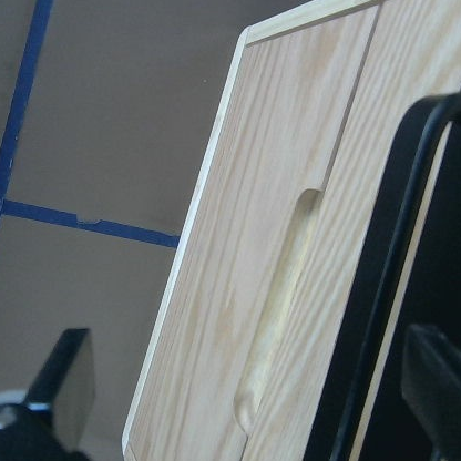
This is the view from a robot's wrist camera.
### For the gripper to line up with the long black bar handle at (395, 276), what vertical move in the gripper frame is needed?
Up by 22 mm

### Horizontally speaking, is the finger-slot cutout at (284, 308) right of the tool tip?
Yep

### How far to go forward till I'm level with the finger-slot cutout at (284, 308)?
~99 mm

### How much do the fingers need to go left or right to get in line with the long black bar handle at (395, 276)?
Right by 43 mm

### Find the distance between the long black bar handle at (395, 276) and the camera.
~152 mm

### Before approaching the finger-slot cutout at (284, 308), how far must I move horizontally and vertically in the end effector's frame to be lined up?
Right by 24 mm and down by 28 mm

